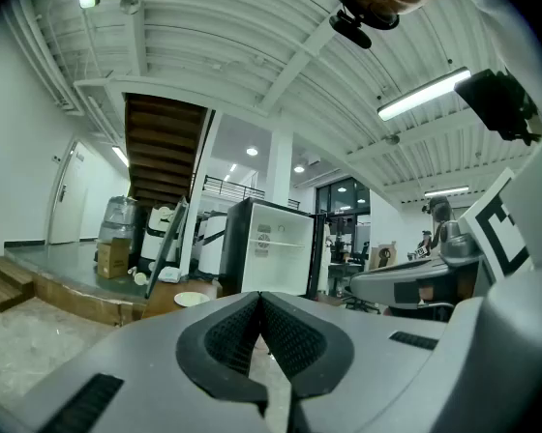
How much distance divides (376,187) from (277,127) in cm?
416.2

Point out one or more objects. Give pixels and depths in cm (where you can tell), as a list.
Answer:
- fridge [273, 250]
- plate [191, 301]: 54.7 cm

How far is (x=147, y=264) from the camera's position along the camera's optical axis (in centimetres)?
212.6

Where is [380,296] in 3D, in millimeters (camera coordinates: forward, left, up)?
(115, -110, -77)

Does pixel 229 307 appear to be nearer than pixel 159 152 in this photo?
Yes

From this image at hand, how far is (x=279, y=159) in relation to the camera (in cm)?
246.2

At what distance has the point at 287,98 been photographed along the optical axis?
232.0 centimetres

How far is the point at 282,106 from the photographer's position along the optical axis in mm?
2540

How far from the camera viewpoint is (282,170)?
2463 mm

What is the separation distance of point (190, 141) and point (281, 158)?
2.174 m

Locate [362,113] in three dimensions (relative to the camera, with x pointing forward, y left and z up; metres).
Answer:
(2.336, -1.835, 2.044)

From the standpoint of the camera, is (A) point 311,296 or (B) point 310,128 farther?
(B) point 310,128

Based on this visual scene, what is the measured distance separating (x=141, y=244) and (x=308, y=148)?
420.2 cm

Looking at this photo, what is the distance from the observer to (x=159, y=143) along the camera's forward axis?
2639mm

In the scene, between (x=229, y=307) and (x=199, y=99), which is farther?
(x=199, y=99)

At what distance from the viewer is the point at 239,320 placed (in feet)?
0.257

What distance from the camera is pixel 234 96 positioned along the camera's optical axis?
212.7cm

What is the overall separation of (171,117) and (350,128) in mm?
3884
